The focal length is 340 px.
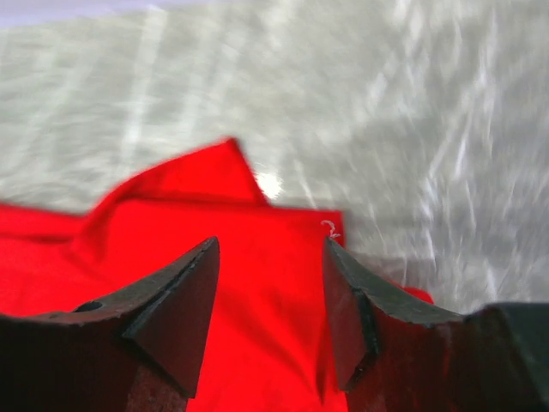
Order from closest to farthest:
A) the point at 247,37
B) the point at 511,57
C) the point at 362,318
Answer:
1. the point at 362,318
2. the point at 511,57
3. the point at 247,37

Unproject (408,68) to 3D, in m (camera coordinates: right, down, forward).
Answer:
(0.073, -0.078, 0.193)

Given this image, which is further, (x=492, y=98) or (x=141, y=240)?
(x=141, y=240)

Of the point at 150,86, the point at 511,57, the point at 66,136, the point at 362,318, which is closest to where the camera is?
the point at 362,318

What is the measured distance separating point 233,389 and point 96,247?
0.142m

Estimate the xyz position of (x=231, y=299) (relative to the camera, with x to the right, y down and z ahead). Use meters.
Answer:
(-0.033, 0.063, 0.223)

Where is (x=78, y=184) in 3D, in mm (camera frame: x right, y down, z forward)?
(-159, -16, 262)

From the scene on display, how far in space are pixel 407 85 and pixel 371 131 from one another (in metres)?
0.033

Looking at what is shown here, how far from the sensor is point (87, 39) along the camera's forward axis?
0.249m

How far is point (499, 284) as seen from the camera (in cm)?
18.9

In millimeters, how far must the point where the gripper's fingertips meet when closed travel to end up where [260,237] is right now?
68

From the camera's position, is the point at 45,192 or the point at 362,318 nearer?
the point at 362,318

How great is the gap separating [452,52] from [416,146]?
0.054 m

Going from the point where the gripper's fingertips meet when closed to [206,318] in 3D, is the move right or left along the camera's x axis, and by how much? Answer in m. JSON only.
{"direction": "left", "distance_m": 0.023}

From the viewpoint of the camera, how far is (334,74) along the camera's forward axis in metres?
0.204

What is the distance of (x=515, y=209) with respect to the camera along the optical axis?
0.184 meters

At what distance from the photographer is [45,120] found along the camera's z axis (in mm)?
266

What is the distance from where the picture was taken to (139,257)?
0.238m

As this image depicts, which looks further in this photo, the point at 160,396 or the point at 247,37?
the point at 247,37

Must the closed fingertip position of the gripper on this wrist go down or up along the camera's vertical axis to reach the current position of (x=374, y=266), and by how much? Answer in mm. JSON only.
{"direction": "down", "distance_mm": 20}

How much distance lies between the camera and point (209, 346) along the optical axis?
235mm

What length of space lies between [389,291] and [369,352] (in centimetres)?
2.4

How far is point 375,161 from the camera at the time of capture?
0.663 feet

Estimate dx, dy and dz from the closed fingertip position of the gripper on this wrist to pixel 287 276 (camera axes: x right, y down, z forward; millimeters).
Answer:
(9, 27, 64)

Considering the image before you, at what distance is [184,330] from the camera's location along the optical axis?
97 mm

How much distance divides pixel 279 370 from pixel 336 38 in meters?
0.213

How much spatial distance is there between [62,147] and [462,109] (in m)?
0.285
